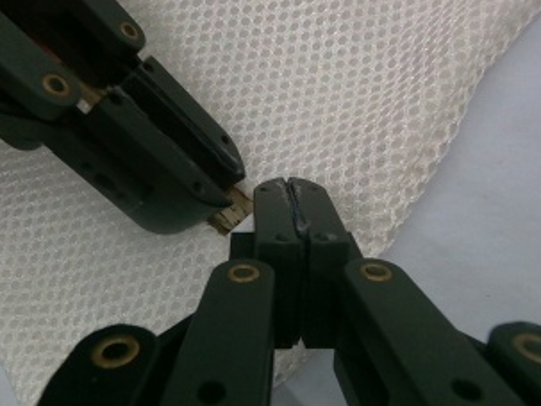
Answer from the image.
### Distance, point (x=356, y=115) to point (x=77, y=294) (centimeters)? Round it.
Best guess: 10cm.

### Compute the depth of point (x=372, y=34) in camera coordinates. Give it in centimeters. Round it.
Estimated at 13cm.

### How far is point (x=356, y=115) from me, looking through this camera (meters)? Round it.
Looks like 0.12m.

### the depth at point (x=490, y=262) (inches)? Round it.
About 4in.

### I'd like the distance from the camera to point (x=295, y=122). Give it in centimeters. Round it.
Estimated at 12cm.

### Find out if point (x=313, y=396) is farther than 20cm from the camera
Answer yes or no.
no

